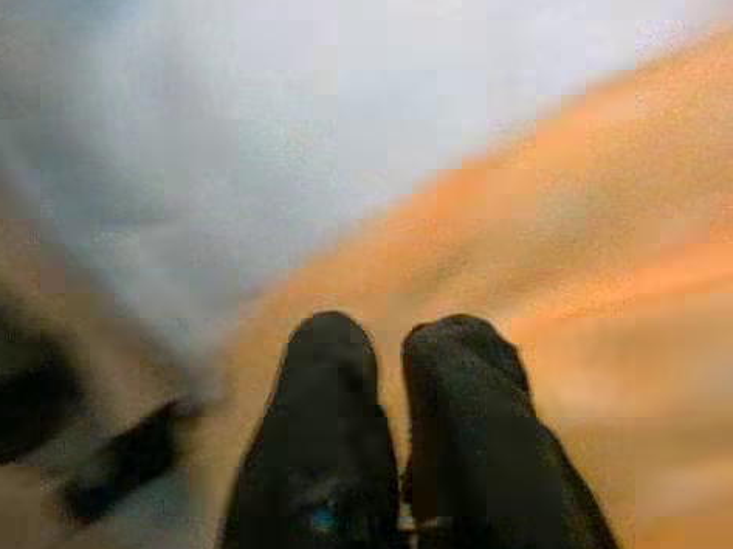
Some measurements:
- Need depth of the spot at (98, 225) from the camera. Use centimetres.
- It's 21.0 centimetres away.
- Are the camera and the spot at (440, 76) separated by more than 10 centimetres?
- yep
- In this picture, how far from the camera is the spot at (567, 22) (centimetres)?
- It's 16.4 centimetres away.
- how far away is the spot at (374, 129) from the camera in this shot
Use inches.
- Maybe 6.4 inches.
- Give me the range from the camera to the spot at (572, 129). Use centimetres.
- I'd estimate 14.3 centimetres.
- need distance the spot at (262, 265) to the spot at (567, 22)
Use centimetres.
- Roughly 10.2 centimetres.
